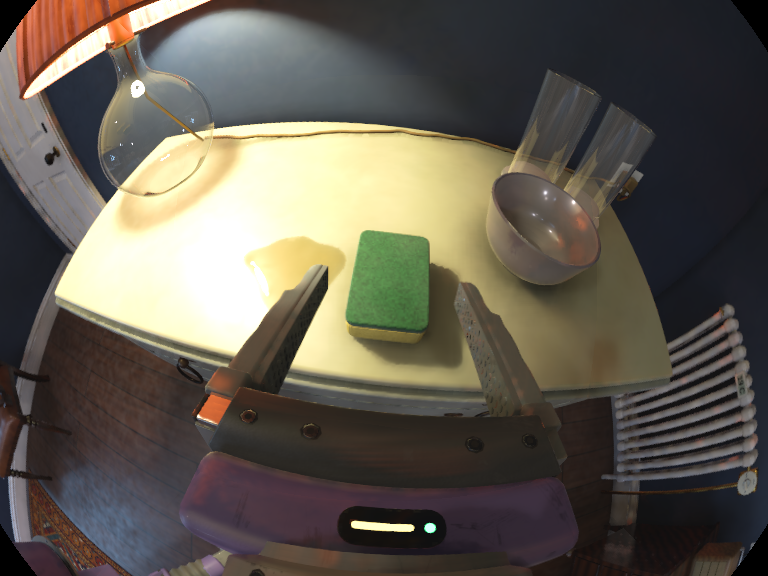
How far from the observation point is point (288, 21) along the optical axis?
0.888 feet

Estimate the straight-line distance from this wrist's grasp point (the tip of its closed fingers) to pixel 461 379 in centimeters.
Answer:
10.9

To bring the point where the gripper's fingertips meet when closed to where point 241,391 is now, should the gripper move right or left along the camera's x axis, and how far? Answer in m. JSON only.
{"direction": "left", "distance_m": 0.041}

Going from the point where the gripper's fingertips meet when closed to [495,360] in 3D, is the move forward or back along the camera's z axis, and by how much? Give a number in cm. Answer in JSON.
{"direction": "back", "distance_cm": 7.0}

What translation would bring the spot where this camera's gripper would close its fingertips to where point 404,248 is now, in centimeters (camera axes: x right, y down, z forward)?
(1.3, -3.4, 7.1)

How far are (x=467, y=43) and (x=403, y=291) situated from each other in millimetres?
417

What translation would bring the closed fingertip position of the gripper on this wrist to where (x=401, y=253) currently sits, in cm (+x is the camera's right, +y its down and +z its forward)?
(1.0, -2.9, 6.8)

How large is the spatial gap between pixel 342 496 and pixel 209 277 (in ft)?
0.91

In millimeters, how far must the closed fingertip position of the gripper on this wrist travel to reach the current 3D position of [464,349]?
105

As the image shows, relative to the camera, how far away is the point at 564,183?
1.292ft

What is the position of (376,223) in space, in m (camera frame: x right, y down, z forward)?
(-0.008, -0.072, 0.296)

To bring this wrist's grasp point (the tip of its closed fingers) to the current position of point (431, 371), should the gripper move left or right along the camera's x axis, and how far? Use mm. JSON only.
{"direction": "right", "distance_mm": 34}

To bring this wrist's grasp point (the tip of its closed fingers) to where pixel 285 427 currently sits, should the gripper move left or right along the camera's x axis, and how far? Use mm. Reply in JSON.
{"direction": "left", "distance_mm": 27}

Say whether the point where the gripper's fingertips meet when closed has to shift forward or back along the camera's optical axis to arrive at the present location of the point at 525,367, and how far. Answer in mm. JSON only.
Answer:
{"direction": "back", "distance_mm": 75}

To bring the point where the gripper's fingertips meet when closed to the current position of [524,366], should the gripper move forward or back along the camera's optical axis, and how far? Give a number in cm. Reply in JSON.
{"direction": "back", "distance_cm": 7.4}

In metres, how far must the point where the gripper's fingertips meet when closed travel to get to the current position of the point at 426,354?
0.09

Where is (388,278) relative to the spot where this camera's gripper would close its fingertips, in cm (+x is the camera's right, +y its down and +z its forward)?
(-0.2, -0.6, 5.4)

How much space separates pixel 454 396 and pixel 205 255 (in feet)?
0.97

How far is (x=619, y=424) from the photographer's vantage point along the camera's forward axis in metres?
0.76

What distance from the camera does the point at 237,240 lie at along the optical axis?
10.75 inches
